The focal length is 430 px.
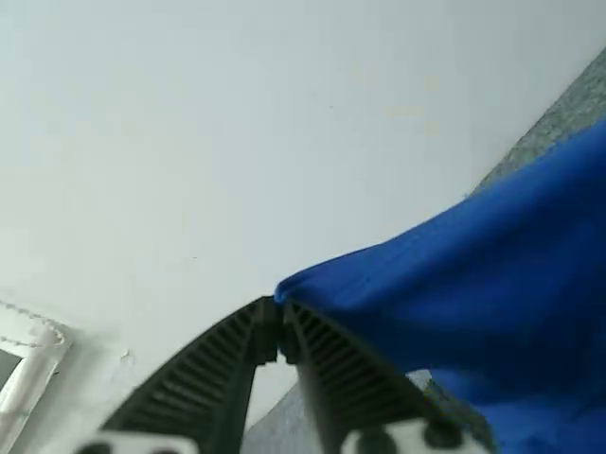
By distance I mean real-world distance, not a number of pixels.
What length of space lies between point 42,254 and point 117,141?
0.14 metres

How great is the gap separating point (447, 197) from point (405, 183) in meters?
0.04

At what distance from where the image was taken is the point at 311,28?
350 mm

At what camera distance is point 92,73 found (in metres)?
0.36

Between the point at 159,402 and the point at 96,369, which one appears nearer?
the point at 159,402

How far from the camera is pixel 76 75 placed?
36.0cm

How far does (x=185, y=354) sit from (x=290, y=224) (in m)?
0.33

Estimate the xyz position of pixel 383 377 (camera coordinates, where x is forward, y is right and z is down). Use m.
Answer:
(0.092, 0.018, 0.032)

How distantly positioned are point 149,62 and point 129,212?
0.458ft

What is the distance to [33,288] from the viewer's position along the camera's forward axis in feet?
1.44

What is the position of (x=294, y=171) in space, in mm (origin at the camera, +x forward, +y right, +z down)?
(400, -6, -53)

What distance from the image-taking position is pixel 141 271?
0.44 m

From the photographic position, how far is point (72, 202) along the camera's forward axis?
1.331 ft

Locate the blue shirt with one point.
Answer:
(492, 285)

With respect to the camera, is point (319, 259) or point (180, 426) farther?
point (319, 259)

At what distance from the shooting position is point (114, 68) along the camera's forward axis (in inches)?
14.14

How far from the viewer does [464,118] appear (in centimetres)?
38.6
